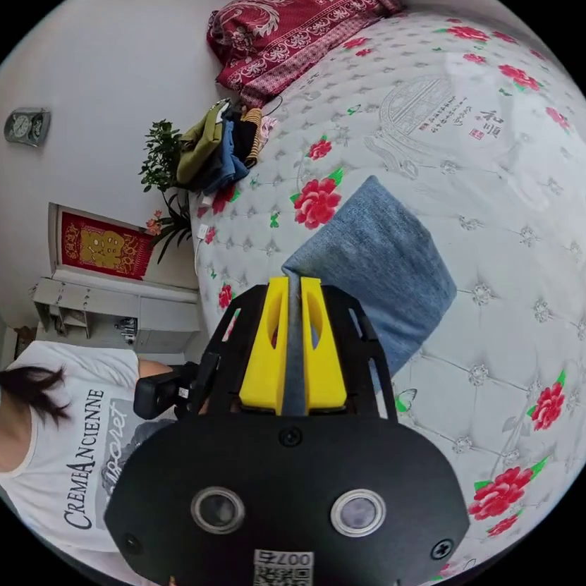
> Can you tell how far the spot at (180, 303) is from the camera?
233 centimetres
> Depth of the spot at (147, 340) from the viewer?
203 centimetres
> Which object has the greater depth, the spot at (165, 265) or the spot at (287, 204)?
The spot at (165, 265)
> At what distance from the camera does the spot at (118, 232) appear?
138 centimetres
